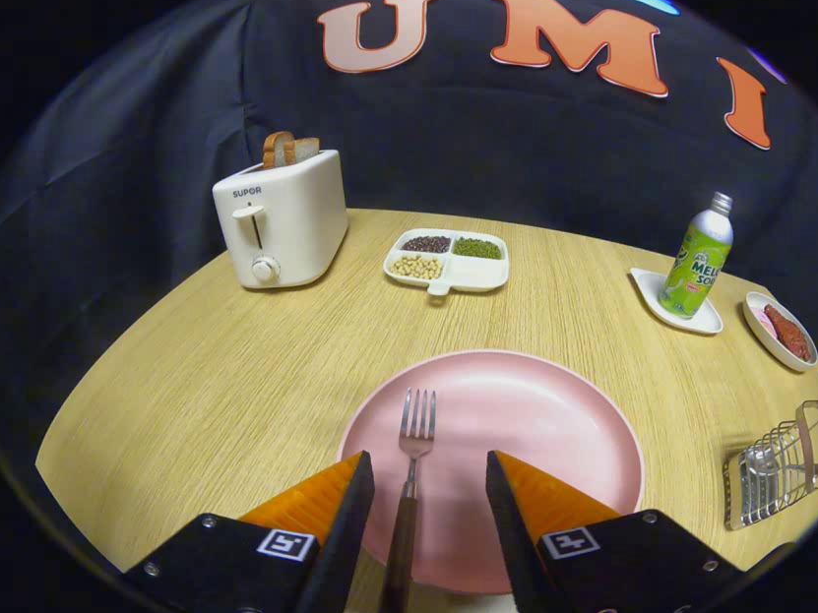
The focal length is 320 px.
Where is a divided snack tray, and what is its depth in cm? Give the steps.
Position in the image: (468, 273)
Endpoints: (384, 262), (508, 262)
Size in the image = 508 − 384 = 124 px
True size ≈ 16.2 cm
Distance = focal length × true size ÷ size in the image = 320 × 16.2 ÷ 124 = 41.8 cm
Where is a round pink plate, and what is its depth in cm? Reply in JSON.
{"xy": [521, 407], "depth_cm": 23.8}
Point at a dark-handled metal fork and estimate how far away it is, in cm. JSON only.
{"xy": [415, 425], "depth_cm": 22.2}
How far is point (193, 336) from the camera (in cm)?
30.1
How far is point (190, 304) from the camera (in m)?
0.35
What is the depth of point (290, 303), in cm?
35.5
